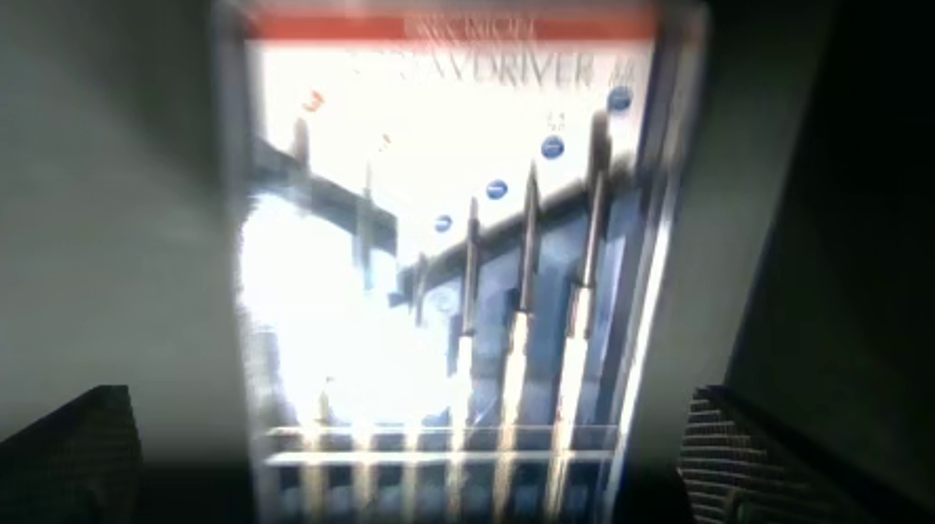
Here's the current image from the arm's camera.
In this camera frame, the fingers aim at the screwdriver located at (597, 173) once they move up.
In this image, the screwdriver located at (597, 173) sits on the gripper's right.
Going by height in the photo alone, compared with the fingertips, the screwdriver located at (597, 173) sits higher.
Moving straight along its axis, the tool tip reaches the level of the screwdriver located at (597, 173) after 4.1 centimeters.
